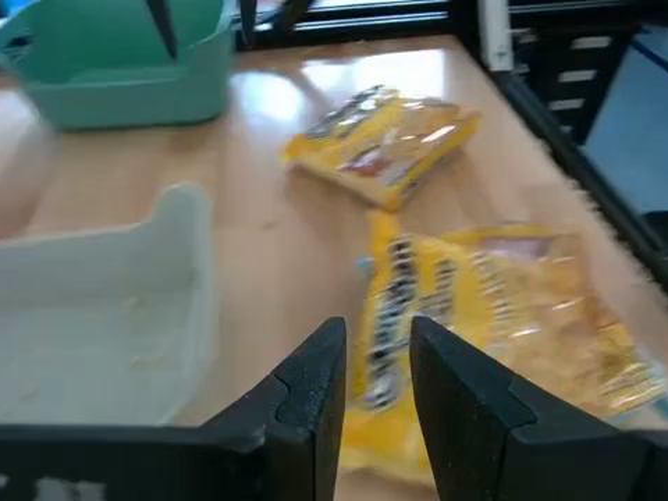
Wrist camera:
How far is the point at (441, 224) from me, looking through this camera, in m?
0.331
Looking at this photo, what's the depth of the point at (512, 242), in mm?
220
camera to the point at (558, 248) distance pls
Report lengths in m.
0.211
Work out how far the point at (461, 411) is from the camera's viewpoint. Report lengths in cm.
7.1
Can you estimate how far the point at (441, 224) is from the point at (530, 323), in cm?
15.1
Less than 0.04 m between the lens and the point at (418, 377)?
no
